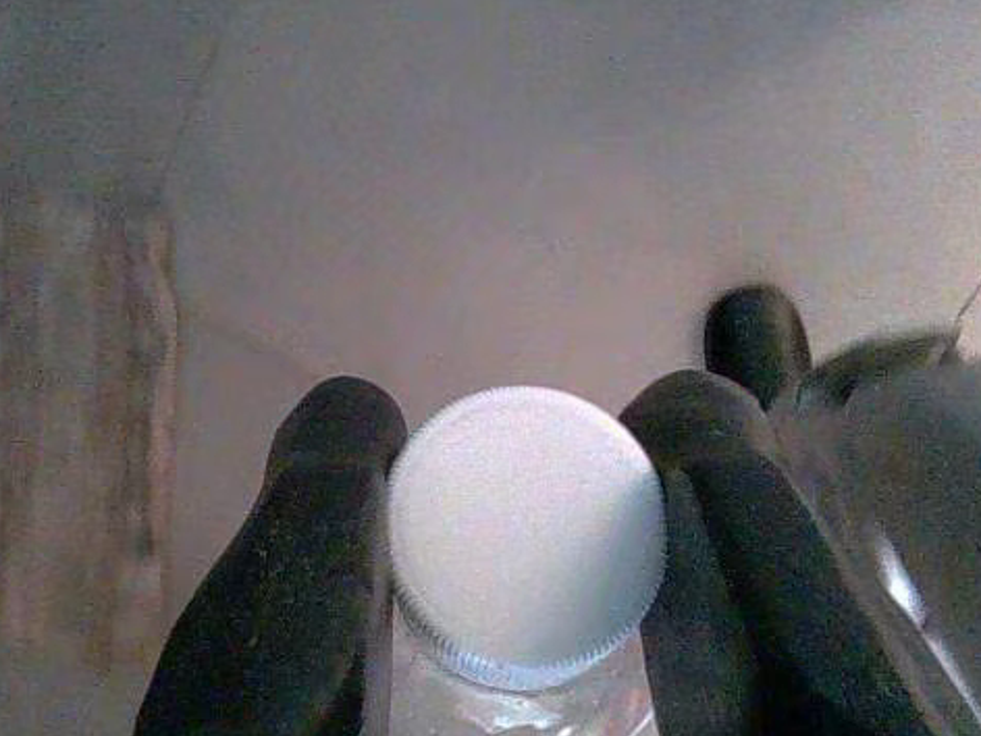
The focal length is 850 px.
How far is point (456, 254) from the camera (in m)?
0.636
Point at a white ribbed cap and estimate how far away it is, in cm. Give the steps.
Position in the image: (528, 500)
Opposite edges: (526, 387), (526, 689)
Apparent size = 689 - 387 = 302 px
Actual size ≈ 2.9 cm
Distance = focal length × actual size / apparent size = 850 × 2.9 / 302 = 8.2 cm
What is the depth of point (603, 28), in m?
0.591
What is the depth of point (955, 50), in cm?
55.5
